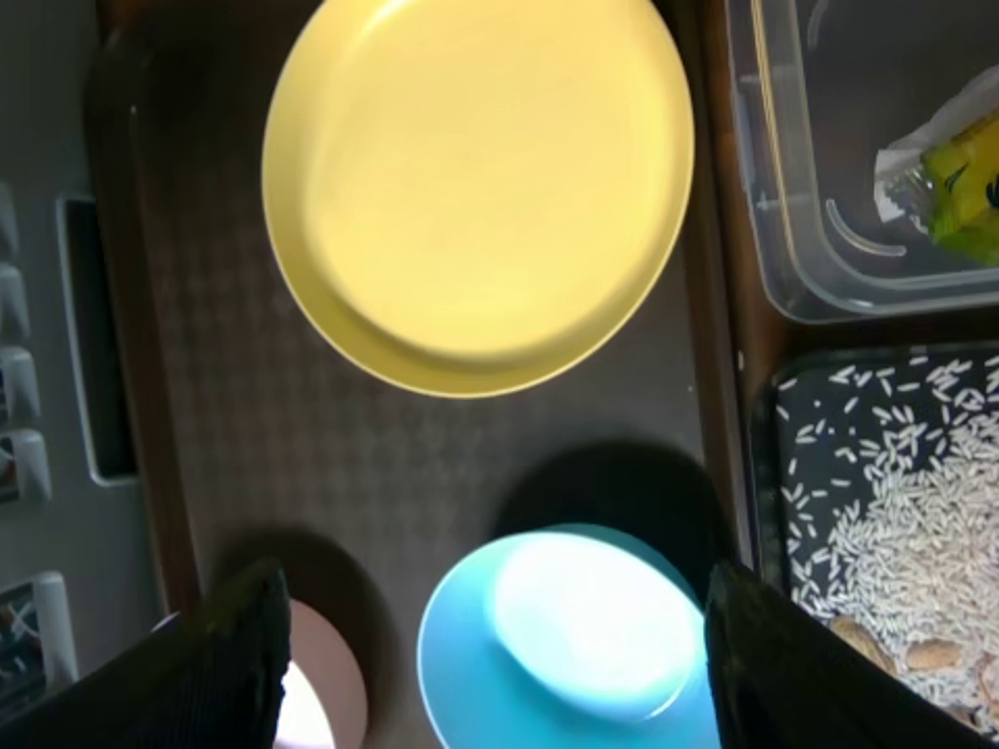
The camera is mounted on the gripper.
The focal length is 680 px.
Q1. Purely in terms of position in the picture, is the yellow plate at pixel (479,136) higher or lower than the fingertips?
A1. The yellow plate at pixel (479,136) is higher in the picture.

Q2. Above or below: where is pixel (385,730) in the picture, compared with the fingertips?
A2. In the picture, pixel (385,730) is below the fingertips.

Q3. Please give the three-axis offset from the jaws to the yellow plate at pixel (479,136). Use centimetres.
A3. Head 0.5cm left, 4.4cm up and 22.5cm forward.

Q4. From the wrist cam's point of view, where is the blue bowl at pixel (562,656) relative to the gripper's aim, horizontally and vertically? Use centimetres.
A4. Correction is 3.1cm right and 16.3cm down.

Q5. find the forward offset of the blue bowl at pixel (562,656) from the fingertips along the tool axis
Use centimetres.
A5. 14.4cm from the fingertips.

